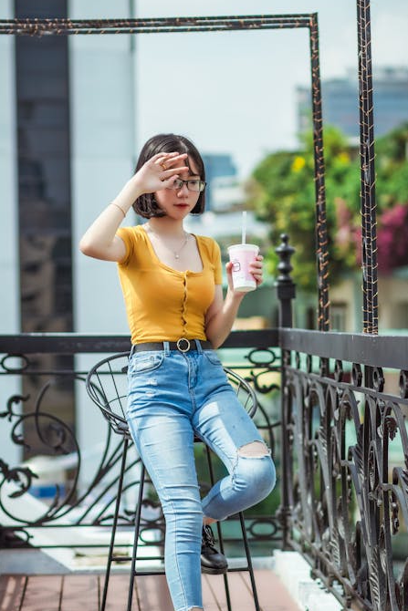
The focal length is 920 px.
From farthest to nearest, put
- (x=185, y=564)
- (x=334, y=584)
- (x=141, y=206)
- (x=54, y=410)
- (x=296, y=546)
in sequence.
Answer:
(x=54, y=410) > (x=296, y=546) > (x=334, y=584) > (x=141, y=206) > (x=185, y=564)

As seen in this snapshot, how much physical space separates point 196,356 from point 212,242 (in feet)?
1.50

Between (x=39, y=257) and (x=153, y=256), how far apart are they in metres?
16.0

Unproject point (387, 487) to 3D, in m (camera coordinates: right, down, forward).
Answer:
(0.49, 0.48, 2.43)

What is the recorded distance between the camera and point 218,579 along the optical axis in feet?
13.1

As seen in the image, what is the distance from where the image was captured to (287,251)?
13.8 ft

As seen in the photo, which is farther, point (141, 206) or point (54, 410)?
point (54, 410)

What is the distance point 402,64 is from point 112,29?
5514cm

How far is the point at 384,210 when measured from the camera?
34581mm

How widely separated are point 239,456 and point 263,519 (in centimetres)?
180

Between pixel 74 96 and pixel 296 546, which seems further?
pixel 74 96

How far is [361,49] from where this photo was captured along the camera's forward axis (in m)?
2.81

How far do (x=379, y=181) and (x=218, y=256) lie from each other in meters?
30.4

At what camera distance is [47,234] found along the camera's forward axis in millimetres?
18252

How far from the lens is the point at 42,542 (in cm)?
919

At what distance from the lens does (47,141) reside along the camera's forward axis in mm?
19111

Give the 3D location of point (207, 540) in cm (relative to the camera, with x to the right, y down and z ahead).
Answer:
(1, 69, 271)

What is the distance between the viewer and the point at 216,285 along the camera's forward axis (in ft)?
9.70

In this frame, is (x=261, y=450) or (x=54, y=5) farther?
(x=54, y=5)

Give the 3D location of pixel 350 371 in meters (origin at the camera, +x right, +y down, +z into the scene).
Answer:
(0.46, 0.21, 2.89)

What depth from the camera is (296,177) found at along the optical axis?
33291 millimetres

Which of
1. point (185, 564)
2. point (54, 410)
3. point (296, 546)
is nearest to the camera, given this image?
point (185, 564)

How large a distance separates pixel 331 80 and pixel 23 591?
45364 millimetres
